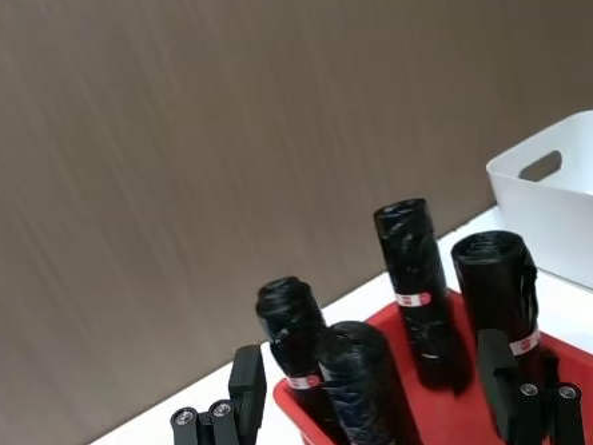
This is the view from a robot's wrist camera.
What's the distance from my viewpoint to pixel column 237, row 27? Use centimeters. Around 51.5 cm.
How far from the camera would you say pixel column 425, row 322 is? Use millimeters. Around 426 mm.
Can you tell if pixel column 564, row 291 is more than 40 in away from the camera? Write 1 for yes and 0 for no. 0
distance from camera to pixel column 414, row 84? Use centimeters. Depth: 60.8 cm.
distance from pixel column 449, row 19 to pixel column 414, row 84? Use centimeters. approx 9.3 cm
